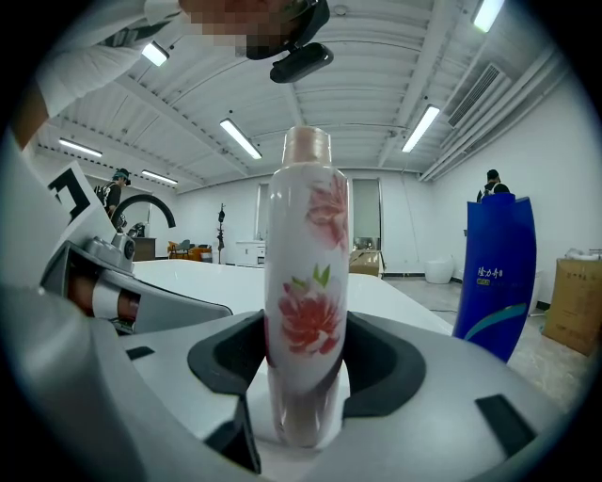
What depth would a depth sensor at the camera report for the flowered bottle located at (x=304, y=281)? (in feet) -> 0.3
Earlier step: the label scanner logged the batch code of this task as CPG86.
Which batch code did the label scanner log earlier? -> The label scanner logged the batch code CPG86.
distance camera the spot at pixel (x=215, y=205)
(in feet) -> 13.8
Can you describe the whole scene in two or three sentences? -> A grey gripper with dark pads holds a white bottle with red and pink flowers over a white table. A blue container stands to the right, with a cardboard box beyond it. Behind them is a large white room with bright ceiling lights and people in the background.
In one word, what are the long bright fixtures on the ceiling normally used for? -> Lighting
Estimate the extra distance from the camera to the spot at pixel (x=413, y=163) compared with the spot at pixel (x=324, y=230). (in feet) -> 9.1
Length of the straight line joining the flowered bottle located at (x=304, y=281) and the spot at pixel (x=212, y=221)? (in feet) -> 17.0
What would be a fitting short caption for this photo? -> Gripper holding a decorated bottle
